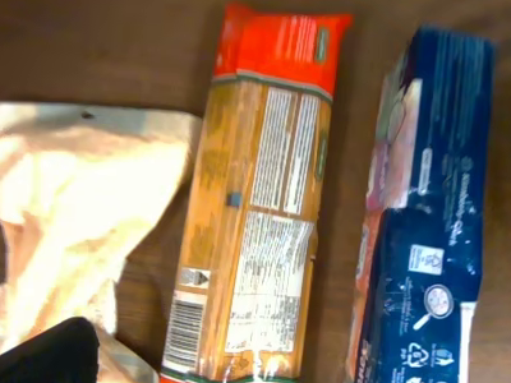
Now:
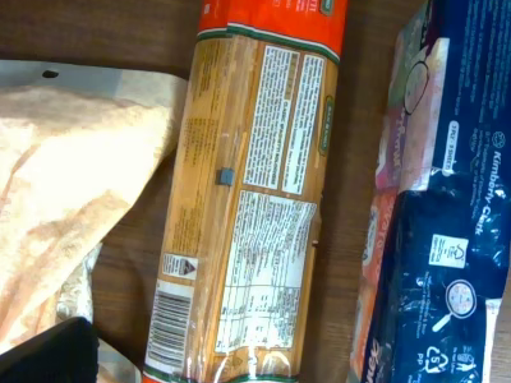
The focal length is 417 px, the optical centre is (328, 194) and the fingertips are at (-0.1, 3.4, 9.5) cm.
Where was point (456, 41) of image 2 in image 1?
[428, 82]
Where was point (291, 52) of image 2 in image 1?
[291, 94]
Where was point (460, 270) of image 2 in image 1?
[437, 276]
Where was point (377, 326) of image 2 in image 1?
[367, 328]
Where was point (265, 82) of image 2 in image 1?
[268, 119]
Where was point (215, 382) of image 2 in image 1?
[224, 379]
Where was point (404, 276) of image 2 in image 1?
[387, 281]
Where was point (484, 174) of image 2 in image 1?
[455, 193]
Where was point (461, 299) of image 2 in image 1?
[439, 301]
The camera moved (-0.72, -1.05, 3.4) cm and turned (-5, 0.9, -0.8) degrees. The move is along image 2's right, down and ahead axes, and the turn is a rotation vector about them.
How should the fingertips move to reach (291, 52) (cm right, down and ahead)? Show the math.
Match in image 1: (291, 94)
Lens distortion: small
Corrected for the turn = (291, 94) rotated by (5, -0.9, 0.8) degrees = (285, 54)
Disparity in x = 285 - 291 = -6 px, too small to triangulate
Depth by eye: about 22.0 cm
Right of the camera = (x - centre x) * depth / focal length = (291 - 328) * 22.0 / 417 = -2.0 cm
Down from the camera = (y - centre y) * depth / focal length = (52 - 194) * 22.0 / 417 = -7.5 cm
From the fingertips = (right, down, depth) - fingertips = (-2.0, -7.5, 22.0) - (-0.1, 3.4, 9.5) = (-1.9, -10.9, 12.5) cm
Between the fingers? no
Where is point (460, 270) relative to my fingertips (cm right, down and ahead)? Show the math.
Match in image 1: (437, 276)
Lens distortion: small
Corrected for the turn = (437, 276) rotated by (5, -0.9, 0.8) degrees = (428, 240)
Disparity in x = 428 - 460 = -32 px
Pixels from centre = 428 - 328 = 100 px
Depth = (focal length * move right - pixels from centre * move ahead) / disparity = (417 * (-0.72) - 100 * 3.4) / (-32) = (-300.24 - 340) / (-32) = -640.24 / (-32) = 20.0 cm
Right of the camera = (x - centre x) * depth / focal length = (460 - 328) * 20.0 / 417 = 6.3 cm
Down from the camera = (y - centre y) * depth / focal length = (270 - 194) * 20.0 / 417 = 3.6 cm
From the fingertips = (right, down, depth) - fingertips = (6.3, 3.6, 20.0) - (-0.1, 3.4, 9.5) = (6.4, 0.2, 10.5) cm
Between the fingers? no
